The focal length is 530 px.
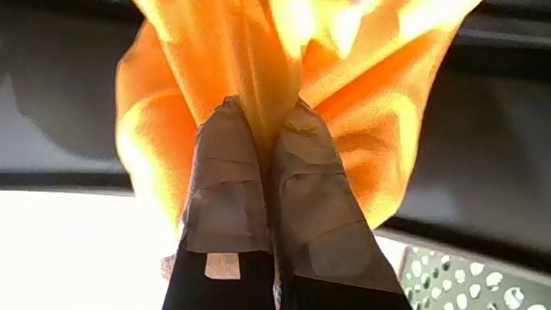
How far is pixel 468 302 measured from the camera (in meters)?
0.528

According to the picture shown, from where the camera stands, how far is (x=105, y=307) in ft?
2.002

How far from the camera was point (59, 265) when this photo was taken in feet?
1.919

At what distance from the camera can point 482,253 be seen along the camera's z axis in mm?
273

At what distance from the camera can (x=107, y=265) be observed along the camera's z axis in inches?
23.45

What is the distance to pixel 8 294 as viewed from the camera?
1.914 feet

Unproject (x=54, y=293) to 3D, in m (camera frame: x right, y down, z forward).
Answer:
(-0.253, 0.158, 0.593)

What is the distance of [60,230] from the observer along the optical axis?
57.3 centimetres

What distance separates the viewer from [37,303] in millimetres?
593

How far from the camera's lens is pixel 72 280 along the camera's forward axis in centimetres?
59.3
